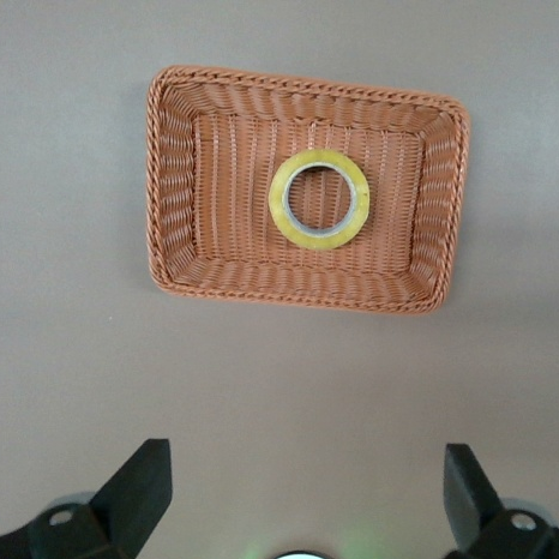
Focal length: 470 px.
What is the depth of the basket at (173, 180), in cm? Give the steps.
Physical size ≈ 34.8 cm
Edge pixels: (147, 177), (461, 205)
Size in the image = sqrt((461 - 147)^2 + (205 - 177)^2) = 315 px
Depth = focal length * physical size / size in the image = 470 * 34.8 / 315 = 51.9 cm
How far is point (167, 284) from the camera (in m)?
0.53
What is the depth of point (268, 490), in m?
0.67
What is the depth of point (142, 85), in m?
0.53
